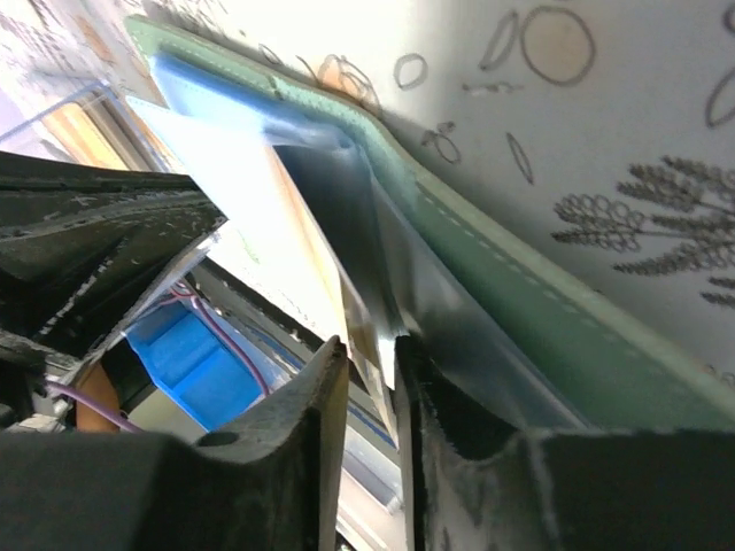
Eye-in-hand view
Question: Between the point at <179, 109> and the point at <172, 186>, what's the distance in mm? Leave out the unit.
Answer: 45

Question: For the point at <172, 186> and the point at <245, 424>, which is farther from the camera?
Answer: point at <172, 186>

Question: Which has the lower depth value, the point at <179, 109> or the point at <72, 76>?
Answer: point at <179, 109>

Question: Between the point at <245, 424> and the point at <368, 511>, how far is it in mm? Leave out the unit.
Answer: 593

